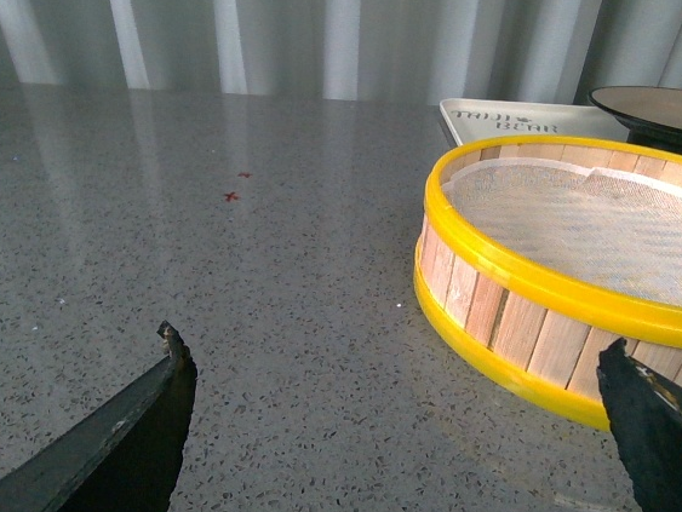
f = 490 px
The point at x=663, y=416 lies at roughly 8.0 cm from the camera.
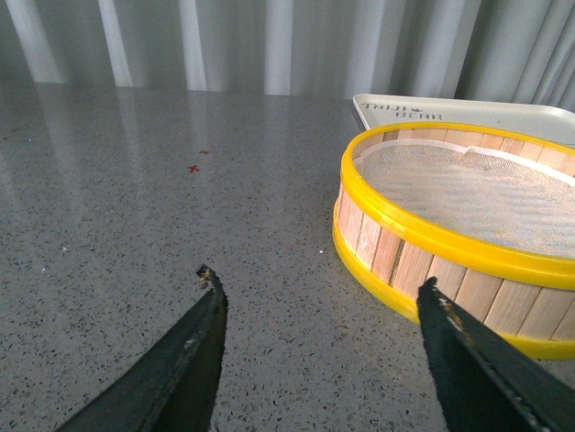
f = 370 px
The point at x=371, y=369 lies at roughly 20.2 cm from the camera.
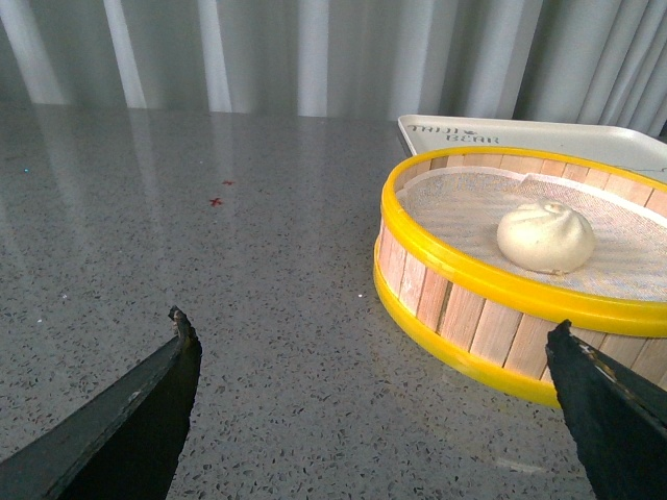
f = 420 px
The point at x=537, y=297 lies at roughly 19.2 cm from the camera.
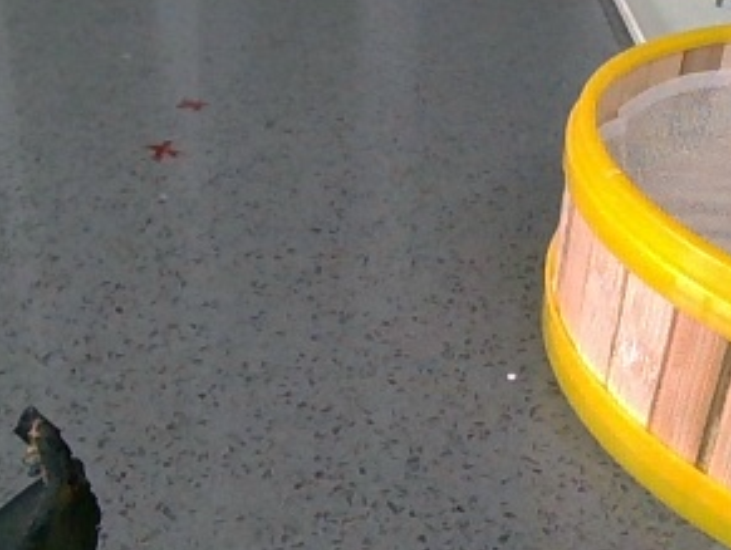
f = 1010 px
The point at x=601, y=247 lies at roughly 24.8 cm from the camera.
